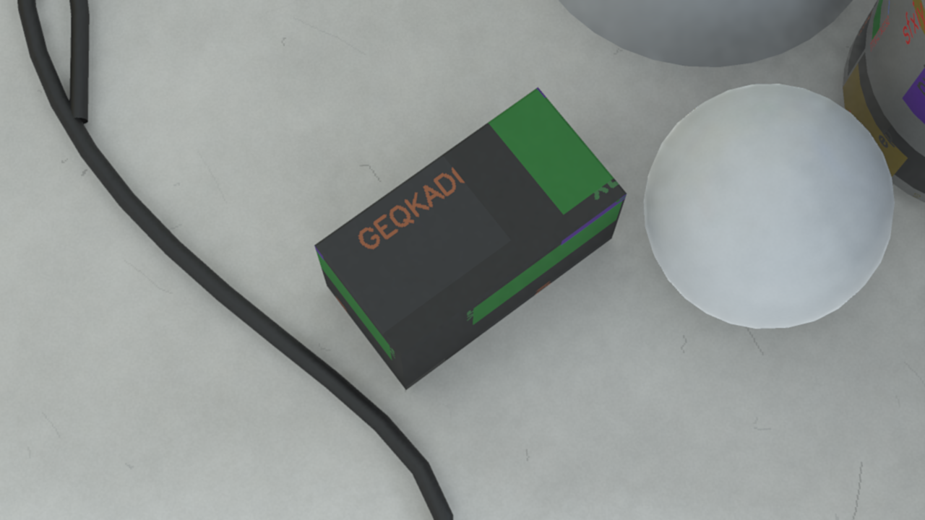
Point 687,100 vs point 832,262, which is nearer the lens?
point 832,262
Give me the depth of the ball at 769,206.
around 0.375 m
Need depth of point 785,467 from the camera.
around 0.421 m
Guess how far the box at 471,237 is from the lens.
around 0.396 m
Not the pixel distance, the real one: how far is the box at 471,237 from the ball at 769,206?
around 0.078 m
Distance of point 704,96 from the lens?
around 0.453 m
